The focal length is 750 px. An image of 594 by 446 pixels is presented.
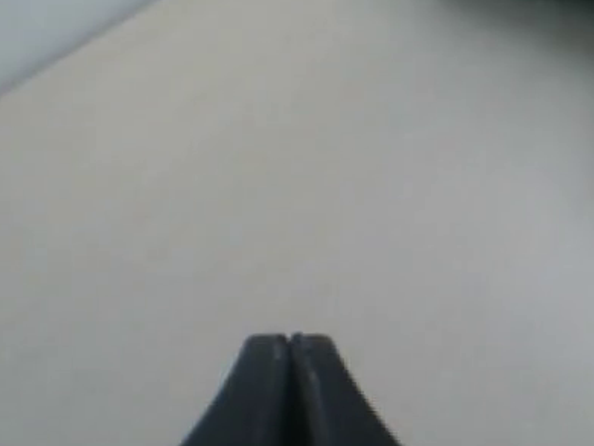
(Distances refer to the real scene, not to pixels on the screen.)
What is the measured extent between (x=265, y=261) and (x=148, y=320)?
8.2 centimetres

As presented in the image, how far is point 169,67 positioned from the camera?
2.093 ft

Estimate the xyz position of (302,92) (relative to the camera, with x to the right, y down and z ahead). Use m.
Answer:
(0.004, -0.106, 0.601)

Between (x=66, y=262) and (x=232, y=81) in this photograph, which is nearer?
(x=66, y=262)

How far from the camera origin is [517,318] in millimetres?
440

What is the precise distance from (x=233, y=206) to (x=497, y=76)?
0.241 metres

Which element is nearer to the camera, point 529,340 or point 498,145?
point 529,340

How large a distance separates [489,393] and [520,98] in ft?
0.850

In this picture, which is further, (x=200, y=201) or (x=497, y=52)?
(x=497, y=52)

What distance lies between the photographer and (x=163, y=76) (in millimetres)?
630

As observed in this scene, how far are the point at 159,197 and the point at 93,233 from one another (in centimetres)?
5.2

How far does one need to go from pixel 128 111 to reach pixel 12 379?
0.802ft

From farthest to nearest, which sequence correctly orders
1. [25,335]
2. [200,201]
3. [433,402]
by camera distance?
[200,201] > [25,335] > [433,402]

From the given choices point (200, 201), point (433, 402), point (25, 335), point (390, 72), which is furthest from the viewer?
point (390, 72)

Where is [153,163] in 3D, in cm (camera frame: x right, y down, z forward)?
(-10.8, -4.4, 55.7)

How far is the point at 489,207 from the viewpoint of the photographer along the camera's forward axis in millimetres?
501

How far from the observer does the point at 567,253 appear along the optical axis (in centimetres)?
47.0

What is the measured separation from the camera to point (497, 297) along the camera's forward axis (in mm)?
451

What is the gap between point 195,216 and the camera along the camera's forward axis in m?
0.516

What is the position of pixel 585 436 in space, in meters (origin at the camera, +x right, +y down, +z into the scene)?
(0.146, 0.107, 0.389)

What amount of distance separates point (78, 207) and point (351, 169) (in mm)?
196

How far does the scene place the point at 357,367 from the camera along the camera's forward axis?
16.79 inches

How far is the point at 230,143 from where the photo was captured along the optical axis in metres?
0.564
